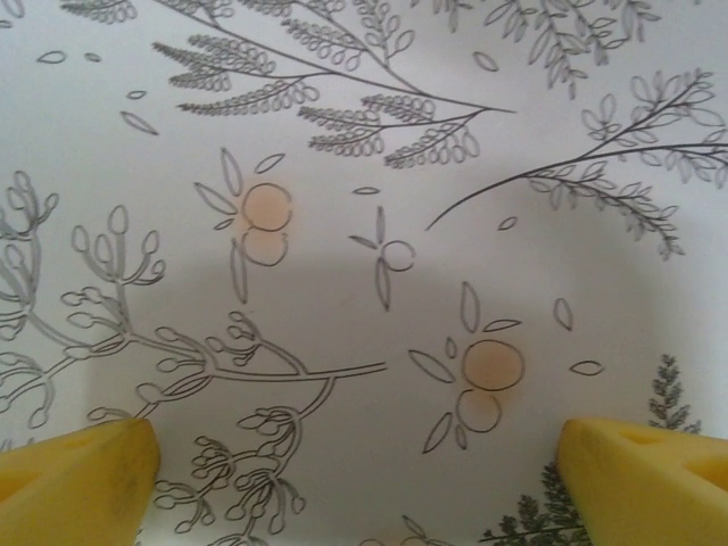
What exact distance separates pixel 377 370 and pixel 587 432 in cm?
4.4

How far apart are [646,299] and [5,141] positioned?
142 mm

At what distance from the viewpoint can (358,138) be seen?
0.305ft

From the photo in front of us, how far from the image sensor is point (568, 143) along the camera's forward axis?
0.09 m

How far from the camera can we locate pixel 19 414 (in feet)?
0.32

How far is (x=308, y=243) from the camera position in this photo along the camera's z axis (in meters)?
0.09

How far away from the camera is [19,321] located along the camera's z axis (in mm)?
97

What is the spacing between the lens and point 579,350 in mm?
92

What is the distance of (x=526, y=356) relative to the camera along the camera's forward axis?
0.09 metres

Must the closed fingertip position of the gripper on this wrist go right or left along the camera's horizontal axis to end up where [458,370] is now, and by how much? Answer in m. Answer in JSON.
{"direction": "right", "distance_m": 0.017}

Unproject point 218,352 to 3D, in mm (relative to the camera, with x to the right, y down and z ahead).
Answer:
(-32, 17, 95)

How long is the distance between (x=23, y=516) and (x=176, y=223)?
58 millimetres

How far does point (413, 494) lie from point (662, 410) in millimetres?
55

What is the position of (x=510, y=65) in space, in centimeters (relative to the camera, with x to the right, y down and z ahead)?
(3.0, -4.3, 9.1)

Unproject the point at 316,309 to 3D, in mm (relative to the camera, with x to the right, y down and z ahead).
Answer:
(-11, 8, 94)

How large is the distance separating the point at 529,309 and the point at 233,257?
2.49 inches

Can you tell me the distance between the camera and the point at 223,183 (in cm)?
9.4

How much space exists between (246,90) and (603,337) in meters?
0.09

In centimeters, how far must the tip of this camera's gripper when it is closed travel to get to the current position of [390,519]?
1.8

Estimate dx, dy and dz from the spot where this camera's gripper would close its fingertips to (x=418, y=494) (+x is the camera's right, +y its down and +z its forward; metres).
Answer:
(0.009, 0.013, 0.000)

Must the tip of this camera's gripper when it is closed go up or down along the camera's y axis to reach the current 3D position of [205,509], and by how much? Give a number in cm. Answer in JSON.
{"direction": "down", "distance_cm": 1.7}

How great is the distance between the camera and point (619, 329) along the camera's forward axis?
9.1 centimetres
